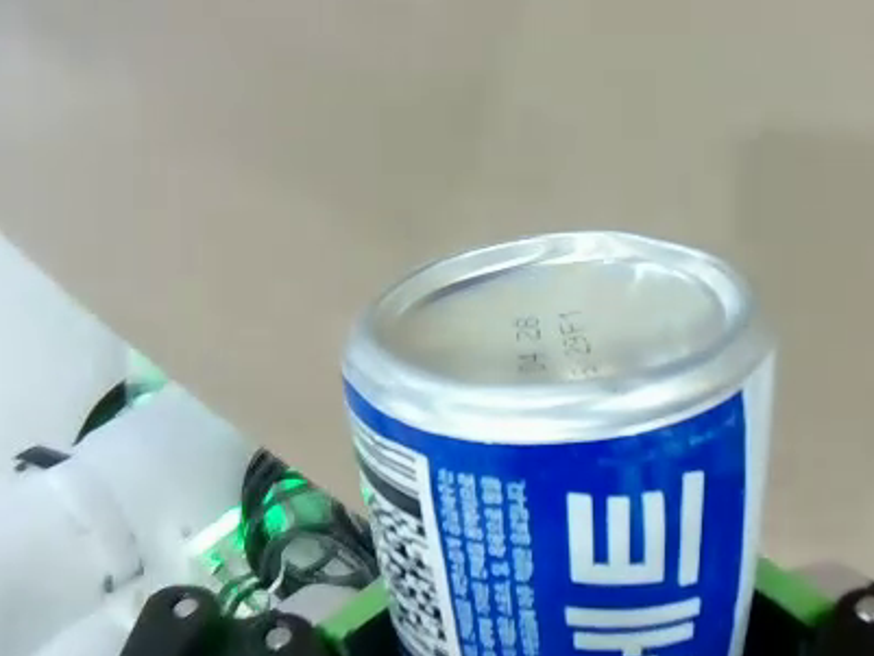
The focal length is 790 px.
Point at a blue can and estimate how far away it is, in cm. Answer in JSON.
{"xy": [635, 450], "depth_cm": 7.5}
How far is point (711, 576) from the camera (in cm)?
8.4
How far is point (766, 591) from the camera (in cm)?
11.0
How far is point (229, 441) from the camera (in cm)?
52.3
